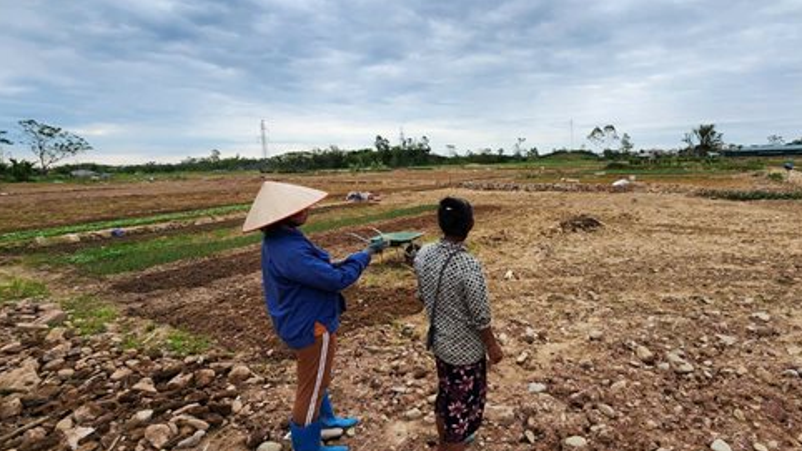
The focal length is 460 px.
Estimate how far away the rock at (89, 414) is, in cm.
364.0
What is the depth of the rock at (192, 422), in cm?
348.0
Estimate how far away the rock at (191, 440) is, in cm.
333.7
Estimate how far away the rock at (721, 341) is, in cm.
457.2
